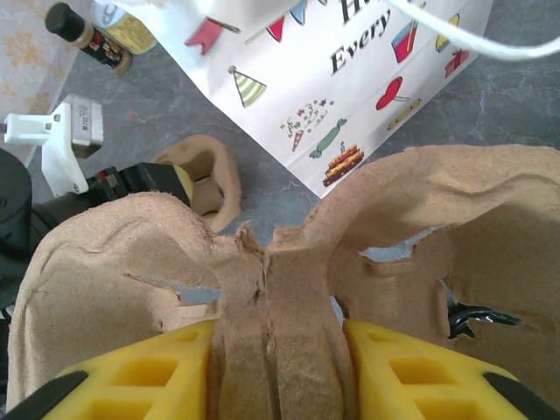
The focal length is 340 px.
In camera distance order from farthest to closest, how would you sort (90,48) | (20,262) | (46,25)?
(90,48) > (46,25) > (20,262)

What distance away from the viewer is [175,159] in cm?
37.0

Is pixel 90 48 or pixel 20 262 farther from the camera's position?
pixel 90 48

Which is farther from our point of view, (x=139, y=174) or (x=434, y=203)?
(x=139, y=174)

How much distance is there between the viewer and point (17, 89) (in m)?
0.571

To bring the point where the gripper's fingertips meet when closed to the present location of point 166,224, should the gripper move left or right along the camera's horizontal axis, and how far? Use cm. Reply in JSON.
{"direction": "left", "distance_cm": 2.7}

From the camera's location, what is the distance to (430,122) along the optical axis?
0.339m

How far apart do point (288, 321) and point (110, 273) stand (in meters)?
0.063

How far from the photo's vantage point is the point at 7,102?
565 mm

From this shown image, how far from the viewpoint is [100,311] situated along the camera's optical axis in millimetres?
113

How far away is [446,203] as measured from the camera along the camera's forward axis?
0.303 ft

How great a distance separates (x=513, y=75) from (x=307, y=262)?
0.355 m

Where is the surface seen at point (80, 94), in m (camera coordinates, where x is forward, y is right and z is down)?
(0.534, -0.319, -0.177)

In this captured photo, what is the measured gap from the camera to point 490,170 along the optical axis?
84 millimetres

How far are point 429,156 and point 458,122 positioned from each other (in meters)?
0.294

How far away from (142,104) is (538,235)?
0.494m

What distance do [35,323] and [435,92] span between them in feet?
1.161

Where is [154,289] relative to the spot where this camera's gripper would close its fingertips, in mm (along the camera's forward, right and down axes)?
(22, -44, -7)

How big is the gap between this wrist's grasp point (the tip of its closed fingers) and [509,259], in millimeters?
85

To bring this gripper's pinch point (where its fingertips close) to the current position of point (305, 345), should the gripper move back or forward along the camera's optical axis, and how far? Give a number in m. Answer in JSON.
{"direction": "back", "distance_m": 0.027}

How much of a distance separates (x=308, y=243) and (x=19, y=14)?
2.325 ft

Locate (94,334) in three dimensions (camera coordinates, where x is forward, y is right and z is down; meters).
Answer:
(0.115, -0.064, 0.043)

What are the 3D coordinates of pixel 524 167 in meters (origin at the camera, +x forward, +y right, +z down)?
(0.084, 0.060, -0.010)

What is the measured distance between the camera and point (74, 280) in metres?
0.103

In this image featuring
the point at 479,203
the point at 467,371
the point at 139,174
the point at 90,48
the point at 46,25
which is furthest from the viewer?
the point at 90,48

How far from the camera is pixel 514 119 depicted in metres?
0.314

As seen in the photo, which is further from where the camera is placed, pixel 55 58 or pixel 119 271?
pixel 55 58
